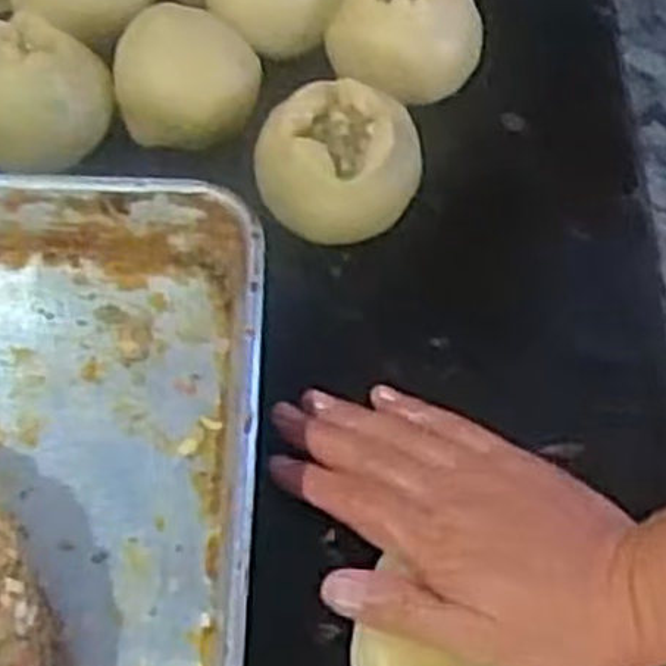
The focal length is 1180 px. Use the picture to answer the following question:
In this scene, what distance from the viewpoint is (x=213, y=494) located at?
0.489 meters

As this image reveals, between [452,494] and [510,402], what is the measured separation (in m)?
0.080

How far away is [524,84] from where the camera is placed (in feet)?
2.096

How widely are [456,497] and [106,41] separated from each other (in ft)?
1.018

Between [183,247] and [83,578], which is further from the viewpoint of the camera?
[183,247]

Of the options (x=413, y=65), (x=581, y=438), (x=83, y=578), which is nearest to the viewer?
(x=83, y=578)

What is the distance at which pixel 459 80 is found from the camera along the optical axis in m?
0.602

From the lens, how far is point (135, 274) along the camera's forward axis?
546 mm

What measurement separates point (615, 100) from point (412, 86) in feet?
0.406

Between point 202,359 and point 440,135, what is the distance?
18.6cm

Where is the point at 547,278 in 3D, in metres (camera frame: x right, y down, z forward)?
(0.105, -0.027, 0.583)

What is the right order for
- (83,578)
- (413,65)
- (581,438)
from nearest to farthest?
(83,578) → (581,438) → (413,65)

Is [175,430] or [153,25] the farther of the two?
[153,25]

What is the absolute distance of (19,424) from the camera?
1.668ft

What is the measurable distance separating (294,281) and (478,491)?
0.147 metres

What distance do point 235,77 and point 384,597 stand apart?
26.1 centimetres

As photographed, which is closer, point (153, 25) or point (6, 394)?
point (6, 394)

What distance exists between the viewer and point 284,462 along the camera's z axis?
50.1 centimetres

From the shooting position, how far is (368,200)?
541mm

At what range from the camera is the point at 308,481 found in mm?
494

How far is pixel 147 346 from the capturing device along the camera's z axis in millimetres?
526

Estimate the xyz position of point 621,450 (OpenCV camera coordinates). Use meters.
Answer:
(0.126, 0.051, 0.523)

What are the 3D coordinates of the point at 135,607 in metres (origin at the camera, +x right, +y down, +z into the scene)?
(-0.077, 0.107, 0.463)
